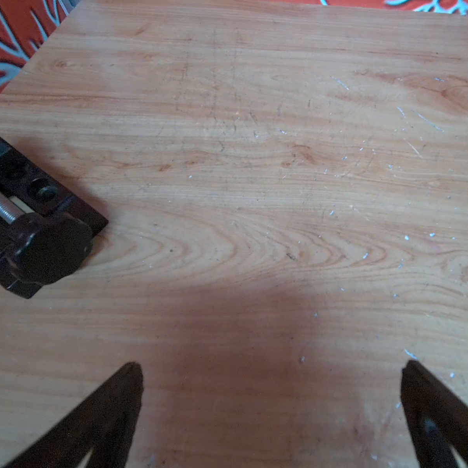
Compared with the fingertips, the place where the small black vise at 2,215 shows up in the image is higher.
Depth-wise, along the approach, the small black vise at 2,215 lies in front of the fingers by 8.0 centimetres.
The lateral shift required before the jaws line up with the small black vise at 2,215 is 16.0 centimetres to the left.
